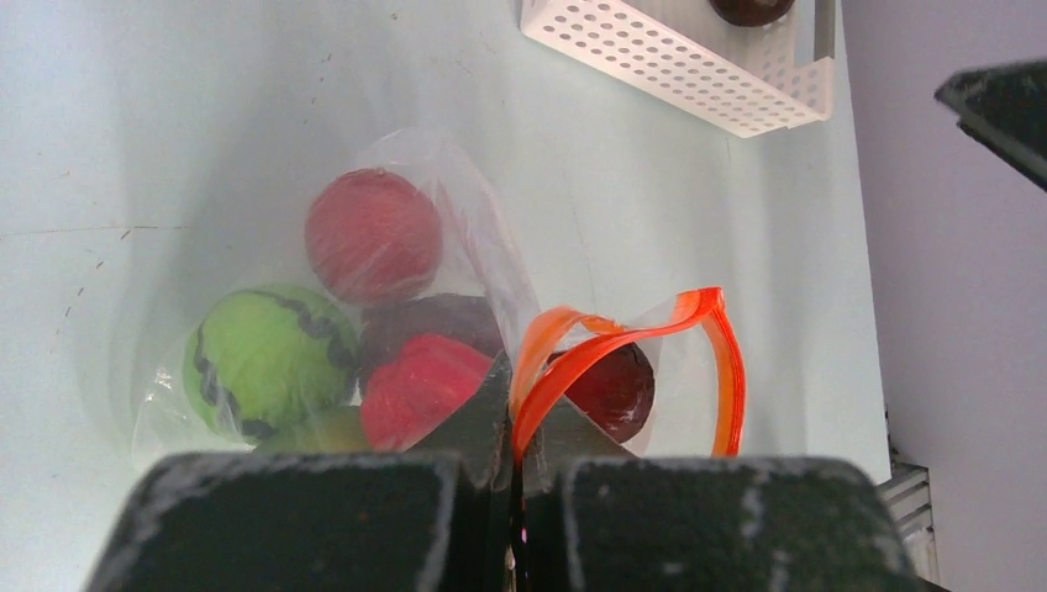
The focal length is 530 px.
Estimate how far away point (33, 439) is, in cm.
25.2
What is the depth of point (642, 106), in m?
0.470
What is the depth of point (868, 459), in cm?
62.3
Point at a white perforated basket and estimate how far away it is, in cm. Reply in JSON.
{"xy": [717, 68], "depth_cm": 40.4}
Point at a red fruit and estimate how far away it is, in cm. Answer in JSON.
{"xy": [372, 222], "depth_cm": 31.7}
